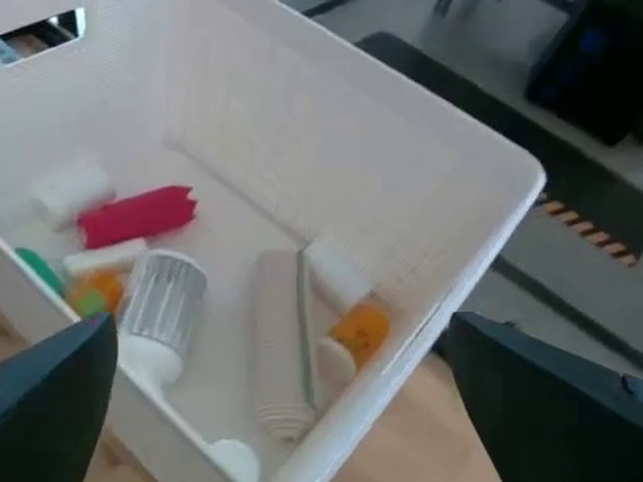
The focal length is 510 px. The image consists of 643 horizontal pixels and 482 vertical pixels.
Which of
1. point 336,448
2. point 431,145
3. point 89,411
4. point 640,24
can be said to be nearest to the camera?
point 89,411

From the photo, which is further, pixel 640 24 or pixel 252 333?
pixel 640 24

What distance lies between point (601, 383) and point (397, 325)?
39.5cm

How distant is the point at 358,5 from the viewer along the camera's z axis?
8.923ft

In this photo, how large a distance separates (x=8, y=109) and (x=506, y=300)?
5.395 feet

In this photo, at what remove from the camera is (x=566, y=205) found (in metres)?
2.152

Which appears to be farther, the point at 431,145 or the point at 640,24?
the point at 640,24

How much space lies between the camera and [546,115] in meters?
2.524

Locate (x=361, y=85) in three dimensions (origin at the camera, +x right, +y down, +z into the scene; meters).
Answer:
(0.030, -0.121, 0.414)

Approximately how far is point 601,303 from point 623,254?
0.299 meters

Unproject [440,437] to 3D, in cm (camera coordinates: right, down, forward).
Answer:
(10.2, 17.2, 46.2)

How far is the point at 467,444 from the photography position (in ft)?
1.528

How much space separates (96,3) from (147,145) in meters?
0.178

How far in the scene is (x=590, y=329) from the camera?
1.788m

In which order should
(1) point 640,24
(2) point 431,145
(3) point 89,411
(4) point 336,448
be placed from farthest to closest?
(1) point 640,24 → (2) point 431,145 → (4) point 336,448 → (3) point 89,411

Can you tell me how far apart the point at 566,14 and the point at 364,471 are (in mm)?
3274

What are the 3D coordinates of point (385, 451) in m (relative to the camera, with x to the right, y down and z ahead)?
(0.052, 0.177, 0.439)

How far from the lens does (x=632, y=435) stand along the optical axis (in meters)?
0.069

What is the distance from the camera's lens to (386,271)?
49.4cm

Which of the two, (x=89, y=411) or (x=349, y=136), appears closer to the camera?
(x=89, y=411)

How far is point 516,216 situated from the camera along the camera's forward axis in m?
0.332

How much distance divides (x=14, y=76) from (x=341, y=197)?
0.955 ft

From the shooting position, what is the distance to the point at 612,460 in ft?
0.238
